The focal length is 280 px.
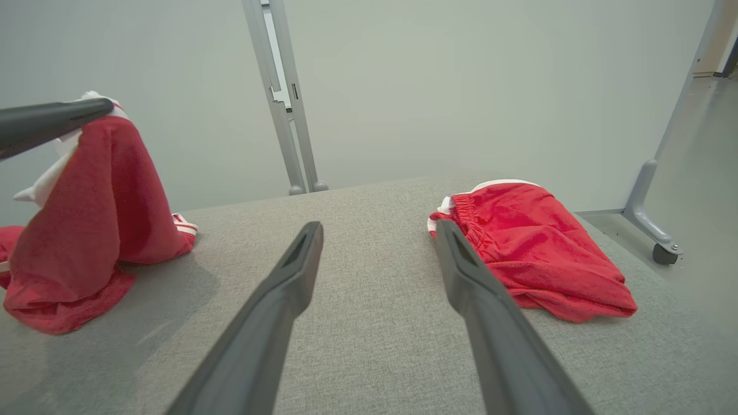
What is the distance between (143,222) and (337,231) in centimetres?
20.5

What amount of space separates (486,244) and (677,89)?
0.840 m

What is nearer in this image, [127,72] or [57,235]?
[57,235]

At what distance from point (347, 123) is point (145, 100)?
0.473m

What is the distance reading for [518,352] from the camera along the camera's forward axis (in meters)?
0.060

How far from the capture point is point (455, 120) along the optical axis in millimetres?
731

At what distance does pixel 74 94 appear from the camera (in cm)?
61.3

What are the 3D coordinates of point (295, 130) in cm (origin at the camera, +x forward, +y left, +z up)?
(73.3, 18.6, 19.5)

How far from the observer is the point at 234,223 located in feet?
1.338

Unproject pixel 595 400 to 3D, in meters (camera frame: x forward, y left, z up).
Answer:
(0.187, -0.157, -0.134)

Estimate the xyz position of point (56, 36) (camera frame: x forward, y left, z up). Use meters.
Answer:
(0.555, 0.660, 0.362)

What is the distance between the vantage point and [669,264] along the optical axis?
29.87 inches

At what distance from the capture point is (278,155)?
2.458 feet

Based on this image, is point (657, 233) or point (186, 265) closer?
point (186, 265)

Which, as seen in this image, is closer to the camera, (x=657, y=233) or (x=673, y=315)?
(x=673, y=315)

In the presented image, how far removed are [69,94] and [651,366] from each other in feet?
3.444

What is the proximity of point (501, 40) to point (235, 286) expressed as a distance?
2.398ft

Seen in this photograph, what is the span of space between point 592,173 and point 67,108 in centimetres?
102.8

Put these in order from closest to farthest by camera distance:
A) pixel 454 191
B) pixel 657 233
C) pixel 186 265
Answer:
pixel 186 265
pixel 454 191
pixel 657 233

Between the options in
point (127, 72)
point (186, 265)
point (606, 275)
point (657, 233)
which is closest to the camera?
point (606, 275)

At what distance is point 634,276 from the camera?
27.9 centimetres

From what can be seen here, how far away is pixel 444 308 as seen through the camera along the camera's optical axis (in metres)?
0.255

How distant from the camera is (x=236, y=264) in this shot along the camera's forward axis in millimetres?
323
